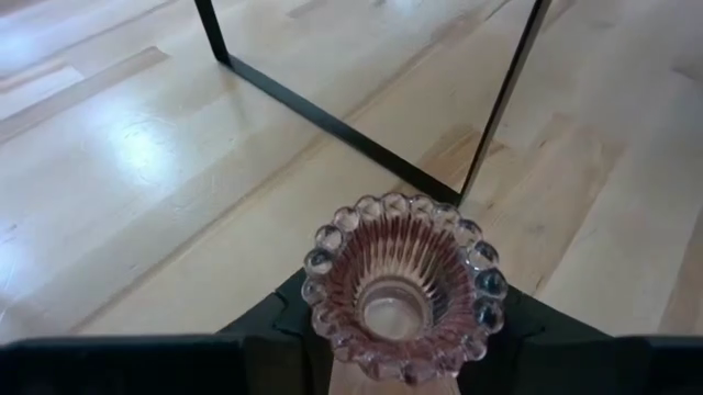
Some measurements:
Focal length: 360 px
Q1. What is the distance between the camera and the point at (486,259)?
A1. 8 centimetres.

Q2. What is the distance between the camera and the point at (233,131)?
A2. 22 centimetres.

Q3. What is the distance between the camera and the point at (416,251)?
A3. 9 centimetres.

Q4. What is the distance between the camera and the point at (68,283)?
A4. 16 centimetres.

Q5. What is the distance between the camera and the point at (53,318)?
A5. 16 centimetres.

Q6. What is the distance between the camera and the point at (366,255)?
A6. 9 centimetres.

